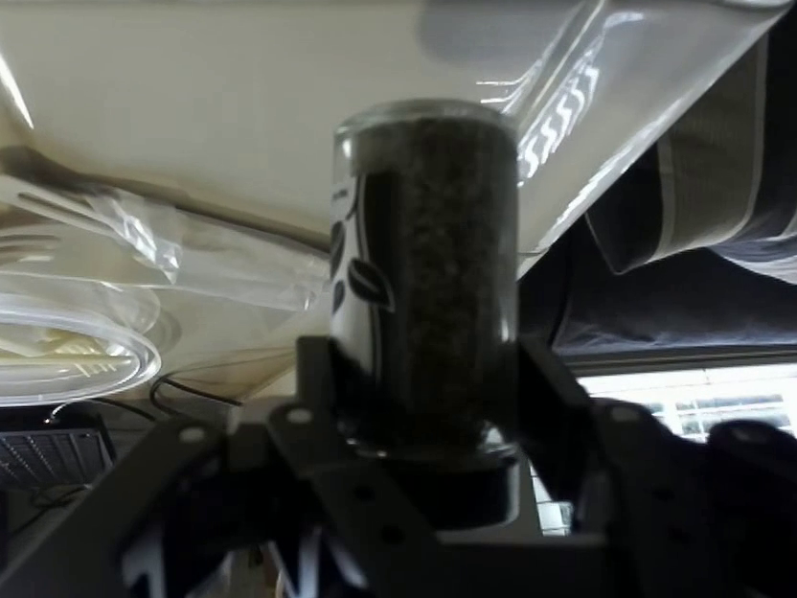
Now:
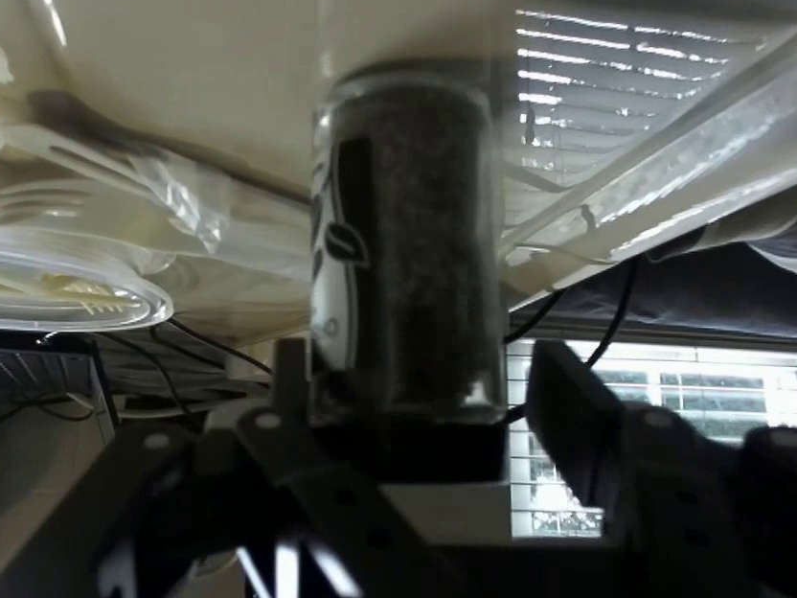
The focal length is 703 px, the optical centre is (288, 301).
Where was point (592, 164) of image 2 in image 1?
hidden
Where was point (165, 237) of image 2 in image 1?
[133, 274]
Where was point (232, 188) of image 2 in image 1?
[180, 218]
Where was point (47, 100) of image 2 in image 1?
[12, 155]
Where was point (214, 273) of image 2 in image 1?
[192, 320]
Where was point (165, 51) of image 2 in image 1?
[96, 97]
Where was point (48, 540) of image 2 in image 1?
on the gripper
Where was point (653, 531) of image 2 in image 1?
on the gripper
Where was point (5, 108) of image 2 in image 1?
out of view
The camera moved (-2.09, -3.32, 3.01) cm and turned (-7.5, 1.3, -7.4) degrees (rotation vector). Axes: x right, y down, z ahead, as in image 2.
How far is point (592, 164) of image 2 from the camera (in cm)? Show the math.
In image 1: hidden, so can't triangulate
Estimated depth ≈ 19.9 cm
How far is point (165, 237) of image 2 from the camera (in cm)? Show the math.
In image 1: (133, 274)
Lens distortion: small
Corrected for the turn = (133, 274) rotated by (7.5, -1.3, 7.4) degrees = (125, 159)
Shift in y = 159 − 237 = -78 px
Pixels from centre = 159 − 301 = -142 px
Depth = (focal length × move down − pixels from centre × move ahead) / shift = (703 × (-3.32) − (-142) × 3.01) / (-78) = (-2333.96 − (-427.42)) / (-78) = -1906.54 / (-78) = 24.4 cm
